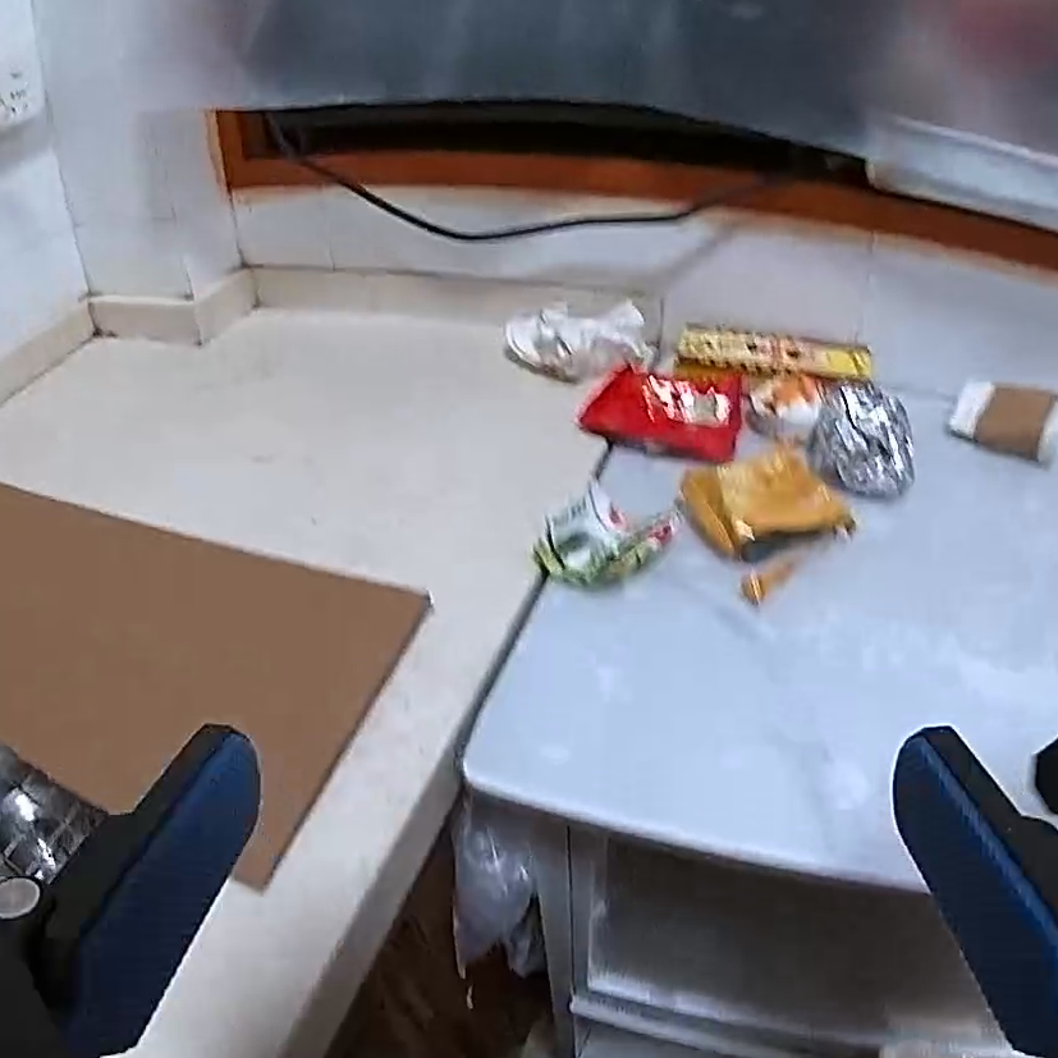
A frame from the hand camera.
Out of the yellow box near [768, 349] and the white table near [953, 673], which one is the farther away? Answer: The yellow box is more distant.
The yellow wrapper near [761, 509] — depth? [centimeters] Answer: Close to 40.3cm.
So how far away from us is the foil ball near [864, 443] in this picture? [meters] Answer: 0.443m, roughly.
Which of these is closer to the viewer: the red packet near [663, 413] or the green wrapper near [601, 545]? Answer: The green wrapper is nearer.
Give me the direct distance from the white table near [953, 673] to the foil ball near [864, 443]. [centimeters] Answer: I get 15.5cm.
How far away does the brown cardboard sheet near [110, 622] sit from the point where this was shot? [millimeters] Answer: Depth: 365mm.
